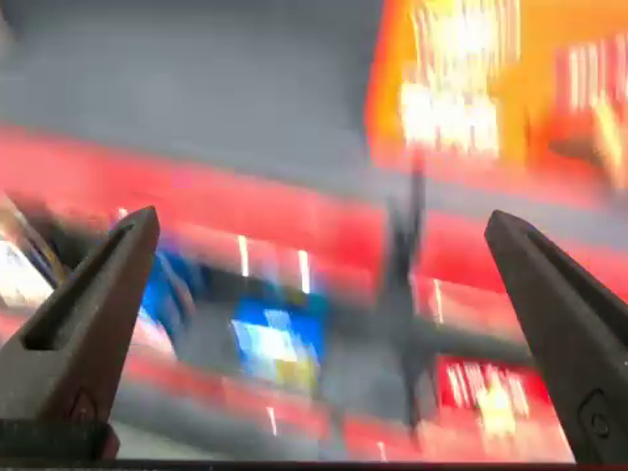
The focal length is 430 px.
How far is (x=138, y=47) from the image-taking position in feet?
0.96

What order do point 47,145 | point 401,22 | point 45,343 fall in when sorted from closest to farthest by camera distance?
point 45,343 < point 401,22 < point 47,145

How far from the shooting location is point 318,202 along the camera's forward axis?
0.23 m

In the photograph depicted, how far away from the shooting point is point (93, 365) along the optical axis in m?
0.08

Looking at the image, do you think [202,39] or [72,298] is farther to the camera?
[202,39]

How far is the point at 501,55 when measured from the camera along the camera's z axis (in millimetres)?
191

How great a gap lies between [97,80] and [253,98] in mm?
105

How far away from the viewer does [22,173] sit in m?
0.26

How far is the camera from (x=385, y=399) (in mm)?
529

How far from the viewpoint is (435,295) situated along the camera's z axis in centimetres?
23.6

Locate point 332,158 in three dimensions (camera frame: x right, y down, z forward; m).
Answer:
(0.010, -0.043, 0.241)

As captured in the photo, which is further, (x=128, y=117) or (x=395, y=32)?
(x=128, y=117)

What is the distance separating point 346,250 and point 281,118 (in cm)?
9.0

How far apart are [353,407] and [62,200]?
413mm

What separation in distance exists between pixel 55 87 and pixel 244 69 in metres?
0.12

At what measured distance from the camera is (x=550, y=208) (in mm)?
224

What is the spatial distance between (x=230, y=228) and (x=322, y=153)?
2.68 inches

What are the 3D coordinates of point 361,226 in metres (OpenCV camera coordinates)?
(0.025, -0.004, 0.228)

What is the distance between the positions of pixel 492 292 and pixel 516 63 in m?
0.11

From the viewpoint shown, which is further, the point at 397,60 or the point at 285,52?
the point at 285,52

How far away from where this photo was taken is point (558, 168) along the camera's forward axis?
0.23m

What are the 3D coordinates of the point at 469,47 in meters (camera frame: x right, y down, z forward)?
(0.069, -0.083, 0.192)

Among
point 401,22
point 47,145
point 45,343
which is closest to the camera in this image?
point 45,343
